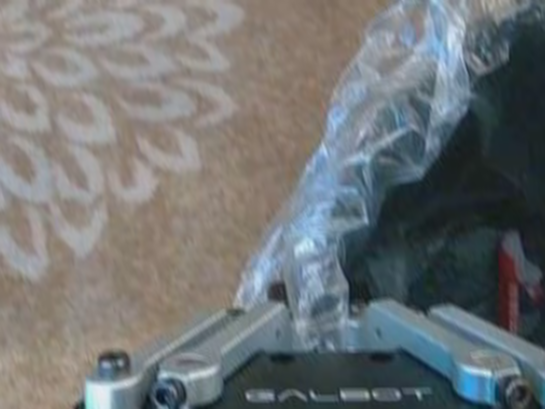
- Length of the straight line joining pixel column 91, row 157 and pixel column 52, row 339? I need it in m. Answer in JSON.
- {"estimate_m": 0.141}
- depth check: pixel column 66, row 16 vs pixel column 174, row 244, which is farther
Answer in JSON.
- {"estimate": "pixel column 66, row 16"}
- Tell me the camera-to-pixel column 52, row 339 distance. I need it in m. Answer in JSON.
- {"estimate_m": 0.468}
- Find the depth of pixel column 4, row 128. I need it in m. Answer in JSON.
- {"estimate_m": 0.533}
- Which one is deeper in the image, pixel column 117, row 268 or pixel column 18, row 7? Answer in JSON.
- {"estimate": "pixel column 18, row 7"}
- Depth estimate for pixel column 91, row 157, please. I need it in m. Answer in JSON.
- {"estimate_m": 0.527}
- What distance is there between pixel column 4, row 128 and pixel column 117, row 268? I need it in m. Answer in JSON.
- {"estimate_m": 0.153}
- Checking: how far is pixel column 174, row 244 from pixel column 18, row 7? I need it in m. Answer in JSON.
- {"estimate_m": 0.266}
